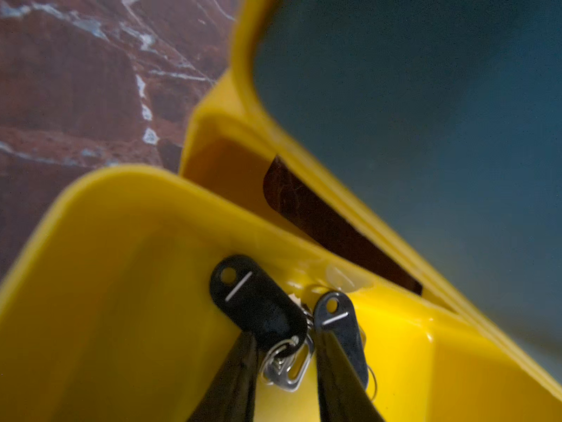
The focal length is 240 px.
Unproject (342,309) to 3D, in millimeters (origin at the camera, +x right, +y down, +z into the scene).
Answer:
(31, 46, 116)

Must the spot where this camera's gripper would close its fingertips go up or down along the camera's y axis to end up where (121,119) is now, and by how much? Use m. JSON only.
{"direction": "up", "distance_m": 0.083}

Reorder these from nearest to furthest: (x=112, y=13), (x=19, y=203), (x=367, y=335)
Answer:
(x=19, y=203) < (x=112, y=13) < (x=367, y=335)

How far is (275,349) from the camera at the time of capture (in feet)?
0.34

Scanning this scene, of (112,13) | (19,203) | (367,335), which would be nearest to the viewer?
(19,203)

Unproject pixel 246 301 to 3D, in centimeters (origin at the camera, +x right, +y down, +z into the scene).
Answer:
(-1.4, 3.6, 10.1)

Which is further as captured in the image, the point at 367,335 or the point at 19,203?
the point at 367,335

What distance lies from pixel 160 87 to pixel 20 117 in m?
0.05

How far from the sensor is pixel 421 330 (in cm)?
15.2

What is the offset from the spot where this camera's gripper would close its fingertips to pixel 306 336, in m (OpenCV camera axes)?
(0.010, 0.003, 0.012)

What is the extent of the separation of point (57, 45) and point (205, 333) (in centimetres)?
11.5

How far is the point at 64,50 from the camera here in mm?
88

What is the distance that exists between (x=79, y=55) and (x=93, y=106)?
0.061 feet

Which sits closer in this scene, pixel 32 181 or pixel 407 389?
pixel 32 181

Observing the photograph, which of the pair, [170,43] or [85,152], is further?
[170,43]

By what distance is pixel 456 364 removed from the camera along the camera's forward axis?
142 millimetres

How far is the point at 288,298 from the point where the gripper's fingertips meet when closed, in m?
0.02

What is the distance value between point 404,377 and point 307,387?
7.0cm

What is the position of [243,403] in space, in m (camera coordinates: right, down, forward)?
(-0.011, 0.055, 0.073)

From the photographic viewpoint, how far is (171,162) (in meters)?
0.10

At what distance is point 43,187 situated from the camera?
0.08 m

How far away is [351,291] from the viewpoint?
122mm

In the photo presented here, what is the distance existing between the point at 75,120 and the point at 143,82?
0.03 metres

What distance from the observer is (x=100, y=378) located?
8.0 cm

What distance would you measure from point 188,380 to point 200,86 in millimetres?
117

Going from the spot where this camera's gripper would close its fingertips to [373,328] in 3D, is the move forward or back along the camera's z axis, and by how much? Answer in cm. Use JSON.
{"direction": "forward", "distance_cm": 3.8}

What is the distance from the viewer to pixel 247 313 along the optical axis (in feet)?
0.33
